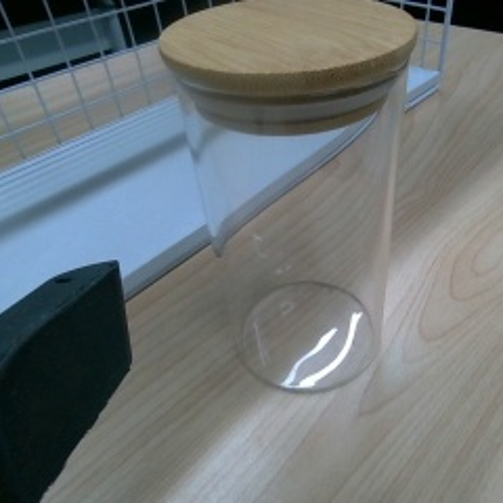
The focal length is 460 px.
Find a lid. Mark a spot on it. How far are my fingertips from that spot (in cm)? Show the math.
Where the fingertips would meet: pixel (340, 282), depth ≈ 11.4 cm
Lid: pixel (267, 57), depth ≈ 10.4 cm
Ahead = object depth − fingertip depth = 10.4 − 11.4 = -1.0 cm
Right of the fingertips ≈ -1.8 cm
Down from the fingertips ≈ -5.2 cm
Total distance = √(ahead² + right² + down²) = √((-1.0)² + (-1.8)² + (-5.2)²) = 5.6 cm
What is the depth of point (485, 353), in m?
0.191
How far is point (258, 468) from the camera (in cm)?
15.9
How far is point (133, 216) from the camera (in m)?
0.249
